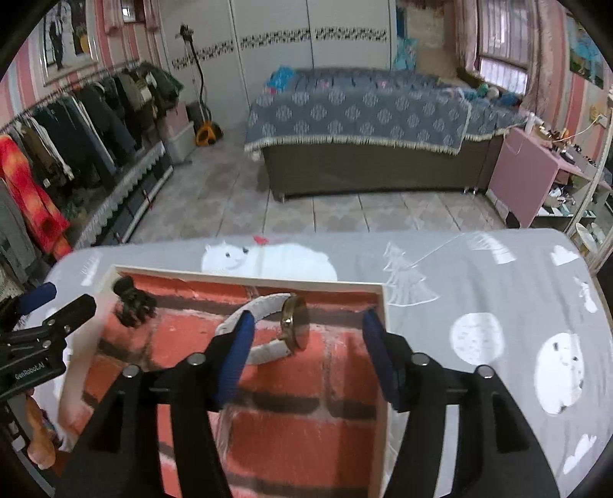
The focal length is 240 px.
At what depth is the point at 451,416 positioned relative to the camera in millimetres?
127

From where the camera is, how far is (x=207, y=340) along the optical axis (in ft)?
0.65

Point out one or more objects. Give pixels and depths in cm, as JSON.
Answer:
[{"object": "watch", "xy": [295, 323], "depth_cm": 16.5}]

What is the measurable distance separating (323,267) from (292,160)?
3.881 feet

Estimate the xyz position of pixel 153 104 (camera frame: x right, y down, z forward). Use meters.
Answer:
(-1.329, -1.272, 1.420)

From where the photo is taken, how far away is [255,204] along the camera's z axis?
1579 mm

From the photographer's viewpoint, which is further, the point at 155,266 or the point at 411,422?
the point at 155,266

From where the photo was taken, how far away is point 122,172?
1.42m

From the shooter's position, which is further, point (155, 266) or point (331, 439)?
point (155, 266)

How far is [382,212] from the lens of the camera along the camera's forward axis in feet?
4.62

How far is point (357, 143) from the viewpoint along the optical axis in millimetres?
1202

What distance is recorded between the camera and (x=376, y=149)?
48.30 inches

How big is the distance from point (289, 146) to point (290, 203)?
0.42 meters

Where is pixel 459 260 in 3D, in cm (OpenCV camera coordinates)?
(17.1, 1.0, 22.6)

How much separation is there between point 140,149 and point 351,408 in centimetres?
247.1

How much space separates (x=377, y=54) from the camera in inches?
83.65

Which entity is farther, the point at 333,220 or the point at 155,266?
the point at 333,220

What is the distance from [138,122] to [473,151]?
2.52 meters
